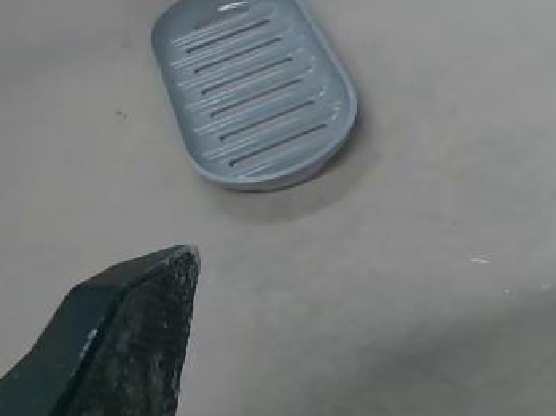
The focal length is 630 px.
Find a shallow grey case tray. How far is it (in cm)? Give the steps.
Position in the image: (262, 96)
Edge pixels: (178, 119), (326, 45)
Span in pixels = sqrt((326 - 178)^2 + (119 - 45)^2) = 165 px
Real span: about 5.4 cm
Distance from the camera = focal length * real span / span in pixels = 630 * 5.4 / 165 = 20.6 cm
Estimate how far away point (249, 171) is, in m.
0.184
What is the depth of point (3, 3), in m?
0.252
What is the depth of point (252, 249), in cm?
16.8
